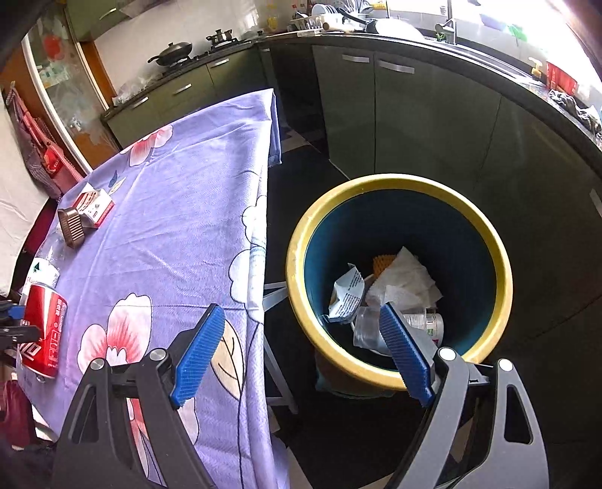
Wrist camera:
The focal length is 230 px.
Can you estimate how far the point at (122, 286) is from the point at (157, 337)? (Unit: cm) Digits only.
8.0
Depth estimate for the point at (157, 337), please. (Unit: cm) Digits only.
14.2
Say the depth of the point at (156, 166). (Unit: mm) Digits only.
296
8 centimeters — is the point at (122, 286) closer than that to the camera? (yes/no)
No
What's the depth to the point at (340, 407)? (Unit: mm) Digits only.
645
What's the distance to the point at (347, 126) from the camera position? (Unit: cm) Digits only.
84.1
